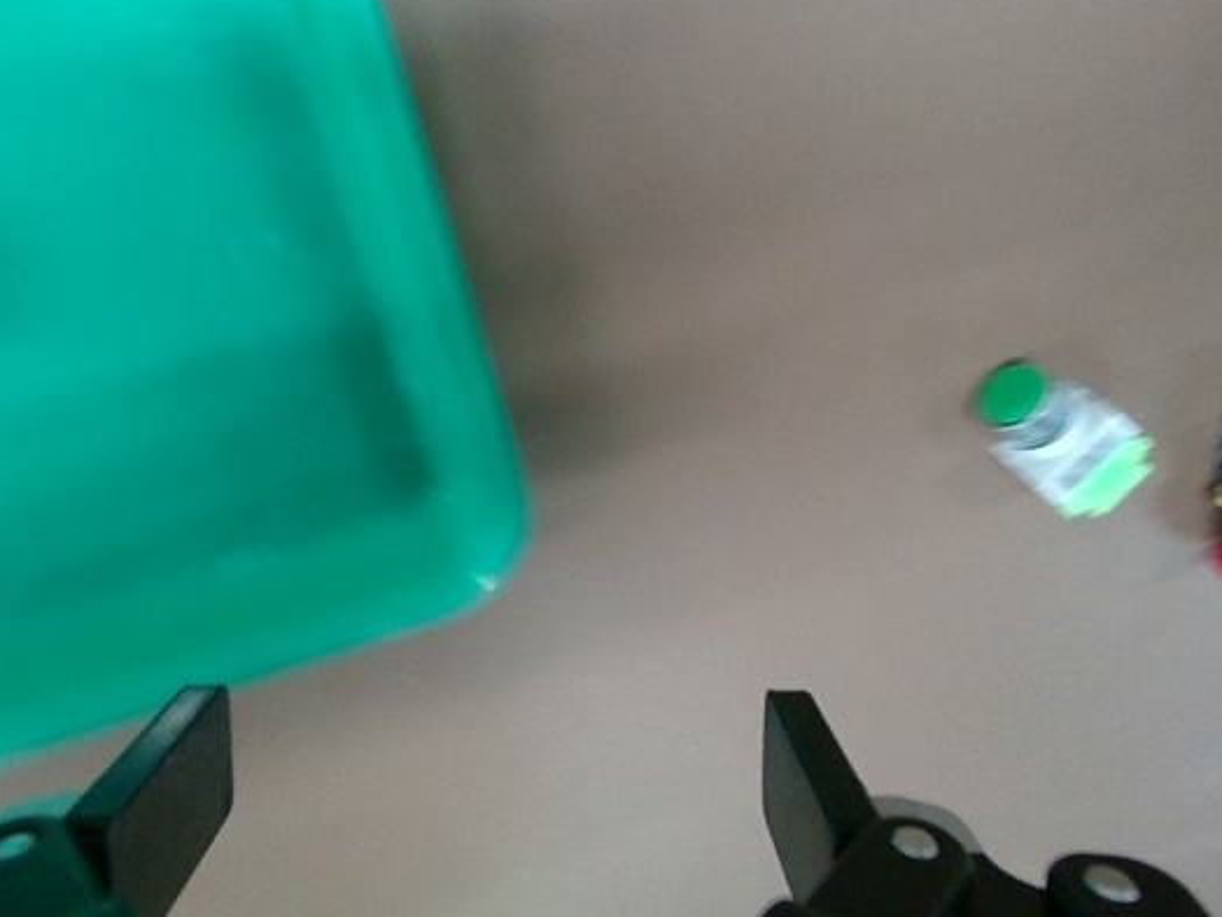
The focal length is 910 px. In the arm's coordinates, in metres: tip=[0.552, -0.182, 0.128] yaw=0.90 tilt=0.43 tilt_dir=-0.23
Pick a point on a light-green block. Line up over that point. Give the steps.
Light-green block: pixel (1115, 479)
Where the gripper would land: (445, 417)
Offset right in the image ≈ 0.237 m
Offset up in the image ≈ -0.058 m
Image right, in the arm's axes = (cos(yaw), sin(yaw)) = (cos(0.90), sin(0.90)) = (0.622, 0.783)
Image up, in the arm's axes = (-sin(yaw), cos(yaw)) = (-0.783, 0.622)
Move = offset right × image right + offset up × image up = 0.237 × (0.622, 0.783) + (-0.058) × (-0.783, 0.622) = (0.193, 0.149) m
Goal = tip + move = (0.552, -0.182) + (0.193, 0.149) = (0.745, -0.033) m
Distance to move = √(0.193² + 0.149²) = 0.244 m
Lined up before moving (within 0.02 m)? 0.244 ≥ 0.02, so no
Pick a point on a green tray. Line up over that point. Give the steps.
Green tray: pixel (155, 262)
Where the gripper would land: (445, 417)
Offset right in the image ≈ -0.075 m
Offset up in the image ≈ 0.044 m
Image right, in the arm's axes = (cos(yaw), sin(yaw)) = (cos(0.90), sin(0.90)) = (0.622, 0.783)
Image up, in the arm's axes = (-sin(yaw), cos(yaw)) = (-0.783, 0.622)
Move = offset right × image right + offset up × image up = -0.075 × (0.622, 0.783) + 0.044 × (-0.783, 0.622) = (-0.081, -0.031) m
Goal = tip + move = (0.552, -0.182) + (-0.081, -0.031) = (0.471, -0.213) m
Distance to move = √((-0.081)² + (-0.031)²) = 0.087 m
Lined up before moving (within 0.02 m)? 0.087 ≥ 0.02, so no
